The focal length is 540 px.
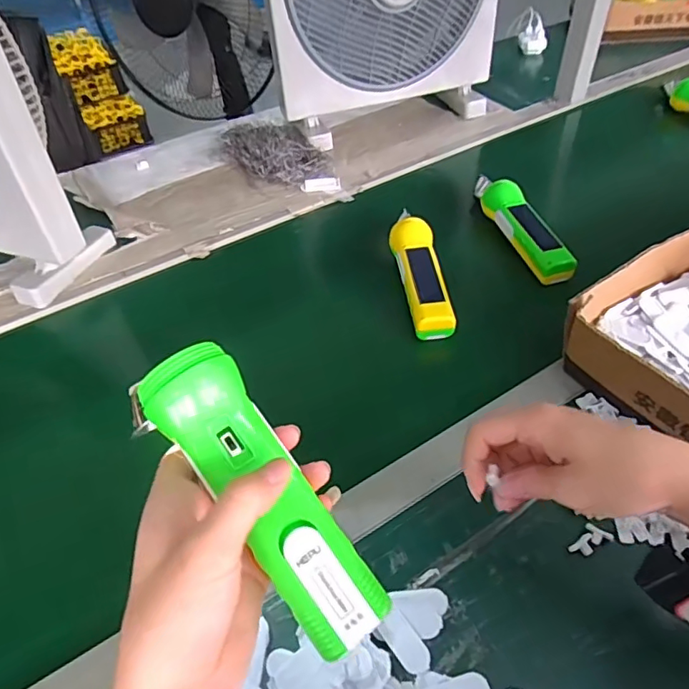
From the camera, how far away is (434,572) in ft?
1.344

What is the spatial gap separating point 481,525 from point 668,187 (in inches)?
33.22

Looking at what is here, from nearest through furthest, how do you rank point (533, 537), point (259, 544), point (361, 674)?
point (259, 544) < point (361, 674) < point (533, 537)

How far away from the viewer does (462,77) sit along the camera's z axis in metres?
0.935

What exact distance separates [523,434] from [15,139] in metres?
0.558

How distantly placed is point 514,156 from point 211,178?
59.2 centimetres

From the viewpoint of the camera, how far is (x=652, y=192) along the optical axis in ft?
3.277

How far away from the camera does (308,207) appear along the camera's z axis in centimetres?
77.7

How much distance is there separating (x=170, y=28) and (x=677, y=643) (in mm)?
1109

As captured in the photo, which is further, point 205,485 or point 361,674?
point 361,674

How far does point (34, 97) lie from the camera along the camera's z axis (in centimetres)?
59.5

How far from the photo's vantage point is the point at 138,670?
0.678 ft

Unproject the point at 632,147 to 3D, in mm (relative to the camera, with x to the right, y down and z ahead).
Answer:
(544, -371, 1010)

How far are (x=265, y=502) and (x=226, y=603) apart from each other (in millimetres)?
42

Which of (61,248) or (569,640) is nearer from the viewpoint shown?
(569,640)

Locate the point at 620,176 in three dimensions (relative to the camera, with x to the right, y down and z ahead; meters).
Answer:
(0.535, -0.326, 1.037)

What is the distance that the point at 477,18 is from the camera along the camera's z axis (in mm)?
865

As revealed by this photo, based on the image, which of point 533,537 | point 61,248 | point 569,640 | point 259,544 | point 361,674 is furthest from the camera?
point 61,248

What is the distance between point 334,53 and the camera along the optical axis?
2.710ft

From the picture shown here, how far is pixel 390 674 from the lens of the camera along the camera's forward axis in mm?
353

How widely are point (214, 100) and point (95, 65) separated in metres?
1.577

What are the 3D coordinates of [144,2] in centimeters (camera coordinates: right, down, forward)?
(-34.9, -59.8, 93.7)

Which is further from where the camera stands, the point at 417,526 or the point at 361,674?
the point at 417,526
